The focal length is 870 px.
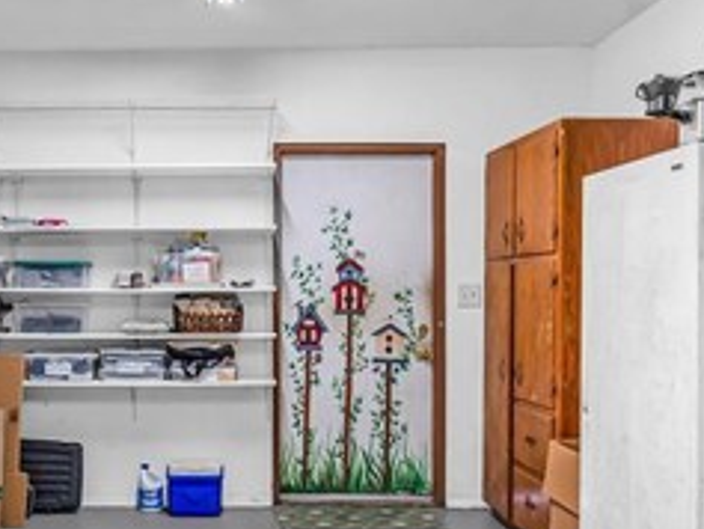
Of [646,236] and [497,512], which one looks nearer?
[646,236]

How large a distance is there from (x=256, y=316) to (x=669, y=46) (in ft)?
8.43

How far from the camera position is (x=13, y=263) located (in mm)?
4845

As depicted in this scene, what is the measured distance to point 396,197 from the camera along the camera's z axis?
5300mm

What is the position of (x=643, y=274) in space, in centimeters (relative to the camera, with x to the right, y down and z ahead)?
(94, 3, 312)

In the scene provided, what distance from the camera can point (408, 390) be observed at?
5.31 m

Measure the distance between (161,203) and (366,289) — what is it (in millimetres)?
1334

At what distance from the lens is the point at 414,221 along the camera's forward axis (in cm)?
532

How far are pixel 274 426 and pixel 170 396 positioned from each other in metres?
0.64

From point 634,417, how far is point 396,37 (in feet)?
8.81

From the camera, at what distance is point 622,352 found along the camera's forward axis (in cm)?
325

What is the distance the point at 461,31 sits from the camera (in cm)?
497

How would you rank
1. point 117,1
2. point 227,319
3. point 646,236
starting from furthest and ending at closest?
1. point 227,319
2. point 117,1
3. point 646,236

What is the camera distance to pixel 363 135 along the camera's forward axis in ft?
17.2

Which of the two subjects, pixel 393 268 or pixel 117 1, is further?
pixel 393 268

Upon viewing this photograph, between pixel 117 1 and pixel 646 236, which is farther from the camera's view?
pixel 117 1

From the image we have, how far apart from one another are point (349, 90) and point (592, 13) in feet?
4.47

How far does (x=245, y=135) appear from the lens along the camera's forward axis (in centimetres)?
520

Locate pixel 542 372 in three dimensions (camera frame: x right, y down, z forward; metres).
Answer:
(0.85, 0.51, 4.33)

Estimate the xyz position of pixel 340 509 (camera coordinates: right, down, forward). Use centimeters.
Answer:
(-11, 141, 506)

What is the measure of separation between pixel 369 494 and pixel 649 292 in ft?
8.82

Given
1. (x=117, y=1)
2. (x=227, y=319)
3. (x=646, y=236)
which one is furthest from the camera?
(x=227, y=319)

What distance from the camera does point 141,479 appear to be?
498 centimetres
